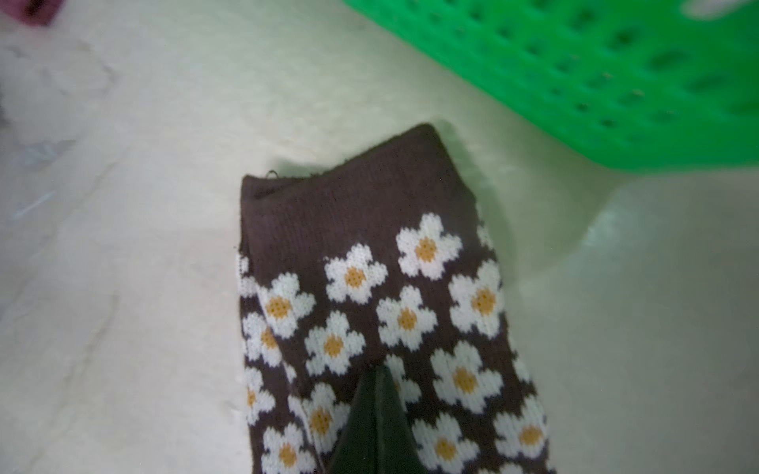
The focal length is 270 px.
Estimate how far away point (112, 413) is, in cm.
10.8
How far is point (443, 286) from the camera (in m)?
0.09
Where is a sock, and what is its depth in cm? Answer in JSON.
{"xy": [370, 282], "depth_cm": 9.2}
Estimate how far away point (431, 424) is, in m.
0.09
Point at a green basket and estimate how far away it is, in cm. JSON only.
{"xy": [636, 81], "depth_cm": 5.9}
